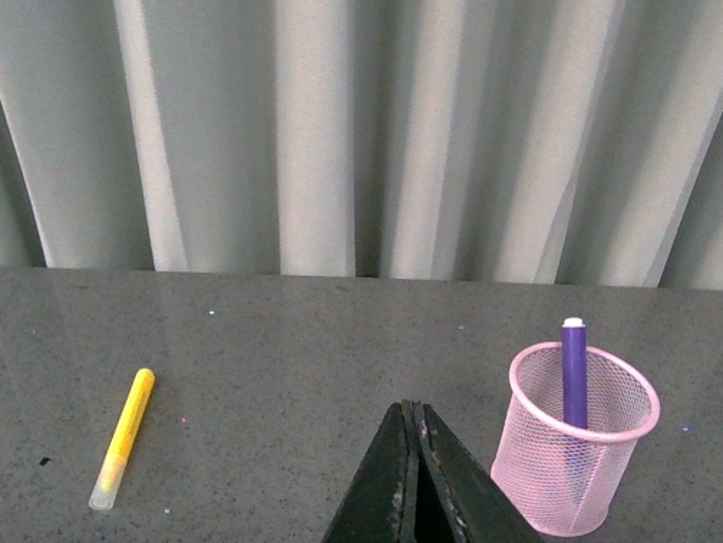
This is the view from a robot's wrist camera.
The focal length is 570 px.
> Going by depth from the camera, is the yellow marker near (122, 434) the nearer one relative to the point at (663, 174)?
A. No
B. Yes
B.
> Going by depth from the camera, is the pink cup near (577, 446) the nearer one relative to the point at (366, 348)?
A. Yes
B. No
A.
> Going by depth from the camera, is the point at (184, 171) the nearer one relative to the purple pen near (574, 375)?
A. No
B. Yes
A.
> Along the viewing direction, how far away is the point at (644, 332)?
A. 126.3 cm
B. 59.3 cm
B.
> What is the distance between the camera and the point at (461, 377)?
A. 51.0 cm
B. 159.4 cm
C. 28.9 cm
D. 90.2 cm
A.
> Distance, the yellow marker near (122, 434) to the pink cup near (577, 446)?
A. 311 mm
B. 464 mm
A.
